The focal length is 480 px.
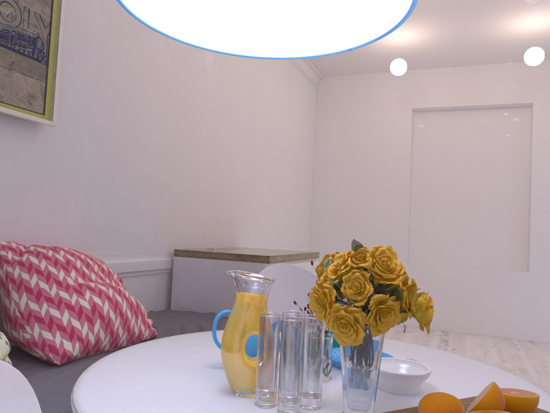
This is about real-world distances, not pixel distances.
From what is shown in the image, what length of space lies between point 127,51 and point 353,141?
11.7 feet

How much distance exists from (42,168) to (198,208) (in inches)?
53.8

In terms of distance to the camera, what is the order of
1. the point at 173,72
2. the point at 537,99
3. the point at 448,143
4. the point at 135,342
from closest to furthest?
the point at 135,342, the point at 173,72, the point at 537,99, the point at 448,143

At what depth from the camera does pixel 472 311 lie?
16.7 feet

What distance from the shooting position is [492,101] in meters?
5.17

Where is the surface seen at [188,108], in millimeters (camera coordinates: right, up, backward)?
(-581, 657, -3210)

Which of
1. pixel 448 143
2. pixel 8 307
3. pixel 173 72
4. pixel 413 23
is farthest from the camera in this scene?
pixel 448 143

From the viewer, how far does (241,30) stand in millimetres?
1156

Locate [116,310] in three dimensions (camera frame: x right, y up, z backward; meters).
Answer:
(-0.62, -0.40, -1.85)

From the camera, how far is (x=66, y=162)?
2.24m

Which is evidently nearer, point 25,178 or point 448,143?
point 25,178

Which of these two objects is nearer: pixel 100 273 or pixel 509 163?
pixel 100 273

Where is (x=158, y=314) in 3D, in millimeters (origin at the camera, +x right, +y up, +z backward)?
(-665, -617, -2713)

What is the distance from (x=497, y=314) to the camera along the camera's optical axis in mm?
5015

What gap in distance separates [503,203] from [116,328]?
4.59 meters

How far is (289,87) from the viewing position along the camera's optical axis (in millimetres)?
5002

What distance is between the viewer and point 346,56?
5.20 m

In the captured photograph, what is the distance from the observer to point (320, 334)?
976 mm

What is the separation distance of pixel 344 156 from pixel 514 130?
187cm

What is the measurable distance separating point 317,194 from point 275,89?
1624 millimetres

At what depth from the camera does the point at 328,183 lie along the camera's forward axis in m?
5.79

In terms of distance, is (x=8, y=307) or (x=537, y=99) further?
(x=537, y=99)

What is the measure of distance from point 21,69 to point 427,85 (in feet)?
14.9
